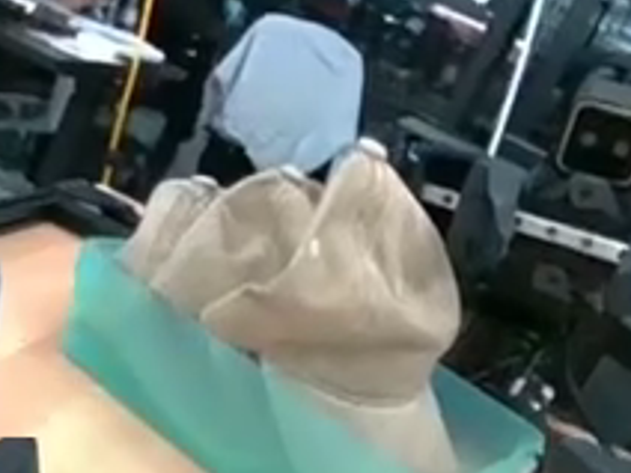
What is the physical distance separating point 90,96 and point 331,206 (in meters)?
1.957

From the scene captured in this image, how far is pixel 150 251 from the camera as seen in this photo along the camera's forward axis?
550 millimetres

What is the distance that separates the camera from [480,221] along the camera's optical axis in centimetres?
56.9

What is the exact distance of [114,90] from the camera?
2.336m

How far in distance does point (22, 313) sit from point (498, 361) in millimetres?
347

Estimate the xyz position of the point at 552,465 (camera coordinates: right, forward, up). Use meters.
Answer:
(0.025, 0.105, -0.025)

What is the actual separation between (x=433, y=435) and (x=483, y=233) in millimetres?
119

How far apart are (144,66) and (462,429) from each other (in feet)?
6.796

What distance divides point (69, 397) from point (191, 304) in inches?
3.38

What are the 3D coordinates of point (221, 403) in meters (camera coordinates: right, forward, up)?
(-0.051, 0.509, -0.089)

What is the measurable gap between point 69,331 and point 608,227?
0.317 meters

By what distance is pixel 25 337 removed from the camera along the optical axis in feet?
1.832

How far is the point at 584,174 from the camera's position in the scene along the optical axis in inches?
23.17

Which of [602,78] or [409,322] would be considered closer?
[409,322]

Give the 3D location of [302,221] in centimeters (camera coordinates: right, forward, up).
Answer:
(-1.0, 56.1, 0.8)

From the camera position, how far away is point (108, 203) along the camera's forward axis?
82.1 cm

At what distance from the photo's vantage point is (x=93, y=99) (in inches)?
91.82

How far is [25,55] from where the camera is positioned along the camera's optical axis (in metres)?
2.004

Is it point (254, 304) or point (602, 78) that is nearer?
point (254, 304)

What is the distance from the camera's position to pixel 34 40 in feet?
6.771

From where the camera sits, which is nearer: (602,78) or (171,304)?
(171,304)
